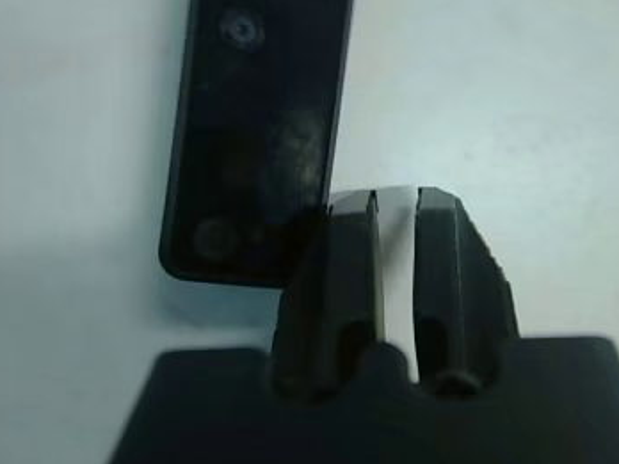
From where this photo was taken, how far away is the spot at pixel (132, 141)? Approx. 0.112 m.
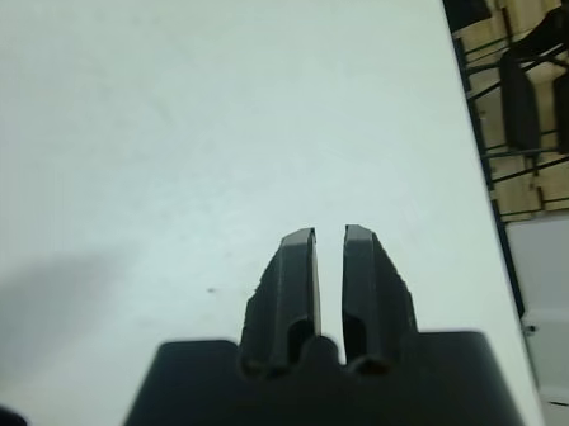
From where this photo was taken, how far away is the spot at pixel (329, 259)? Approx. 0.258 m.
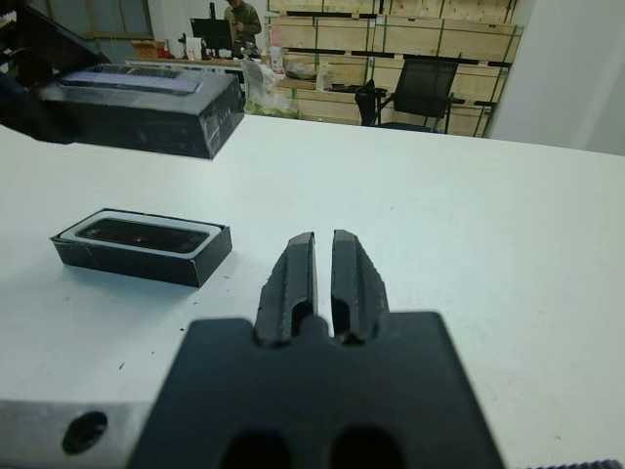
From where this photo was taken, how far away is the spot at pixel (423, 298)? Approx. 0.198 m.
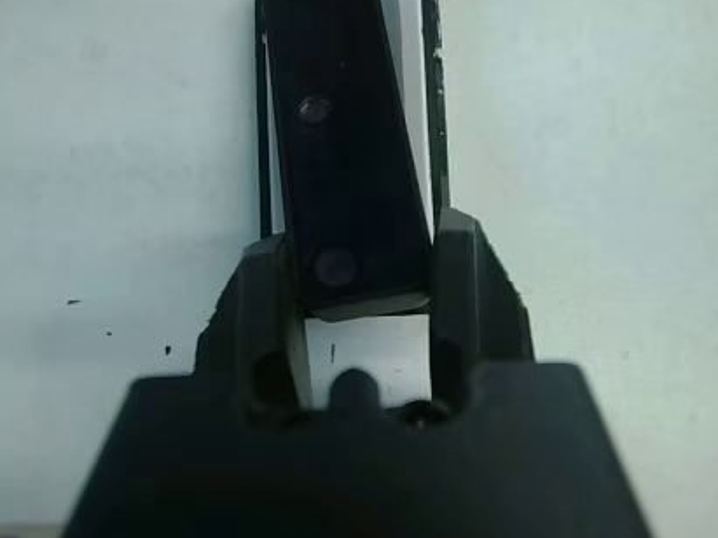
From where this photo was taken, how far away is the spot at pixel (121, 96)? Approx. 0.163 m.
